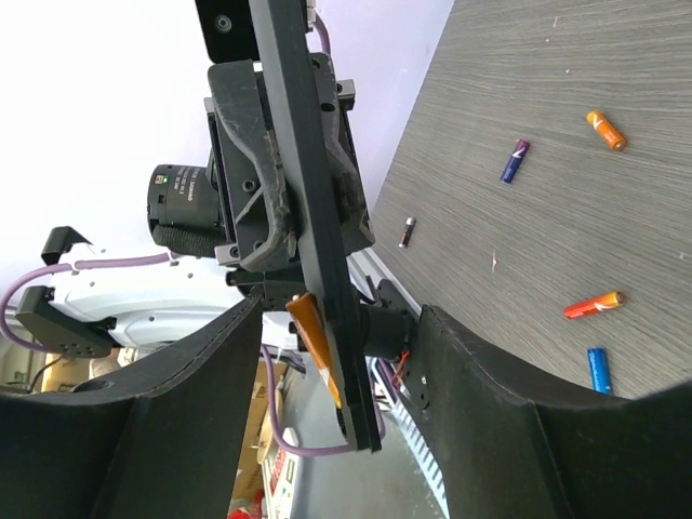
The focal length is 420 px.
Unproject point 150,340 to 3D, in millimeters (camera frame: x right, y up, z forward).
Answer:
(-206, -85, 441)

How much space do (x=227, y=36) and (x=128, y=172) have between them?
0.49 meters

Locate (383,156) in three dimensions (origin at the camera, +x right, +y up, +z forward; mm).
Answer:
(61, 178, 731)

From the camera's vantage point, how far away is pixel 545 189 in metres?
0.38

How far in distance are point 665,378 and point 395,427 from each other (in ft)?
1.04

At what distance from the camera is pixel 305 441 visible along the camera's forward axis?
748 millimetres

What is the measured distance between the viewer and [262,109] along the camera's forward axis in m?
0.19

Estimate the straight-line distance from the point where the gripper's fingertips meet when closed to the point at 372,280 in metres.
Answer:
0.45

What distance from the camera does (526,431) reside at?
6.1 cm

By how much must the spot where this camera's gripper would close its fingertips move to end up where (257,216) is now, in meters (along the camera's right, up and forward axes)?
(-0.038, 0.037, 0.043)

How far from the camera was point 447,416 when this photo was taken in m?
0.11

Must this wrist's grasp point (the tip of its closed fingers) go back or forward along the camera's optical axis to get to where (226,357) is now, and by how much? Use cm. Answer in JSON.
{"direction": "back", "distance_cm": 4.5}

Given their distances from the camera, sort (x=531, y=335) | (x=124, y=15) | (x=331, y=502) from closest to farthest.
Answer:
(x=531, y=335), (x=124, y=15), (x=331, y=502)

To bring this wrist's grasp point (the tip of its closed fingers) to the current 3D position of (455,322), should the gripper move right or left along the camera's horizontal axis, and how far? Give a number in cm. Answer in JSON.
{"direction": "right", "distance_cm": 3.4}

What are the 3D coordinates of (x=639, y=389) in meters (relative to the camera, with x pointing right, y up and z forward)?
(0.189, -0.084, 0.271)

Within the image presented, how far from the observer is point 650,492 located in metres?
0.04

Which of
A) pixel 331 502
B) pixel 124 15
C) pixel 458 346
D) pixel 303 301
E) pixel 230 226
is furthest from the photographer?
pixel 331 502

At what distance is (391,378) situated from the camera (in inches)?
20.96

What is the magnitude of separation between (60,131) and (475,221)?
57.5cm

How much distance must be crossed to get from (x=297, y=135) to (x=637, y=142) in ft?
0.99

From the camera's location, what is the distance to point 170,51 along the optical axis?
585mm

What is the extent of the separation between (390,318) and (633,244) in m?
0.27

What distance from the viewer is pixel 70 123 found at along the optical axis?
1.932 feet

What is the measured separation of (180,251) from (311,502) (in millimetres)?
542

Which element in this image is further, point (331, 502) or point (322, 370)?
point (331, 502)

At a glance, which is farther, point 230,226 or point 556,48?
point 556,48

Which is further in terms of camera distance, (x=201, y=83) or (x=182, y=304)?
(x=201, y=83)
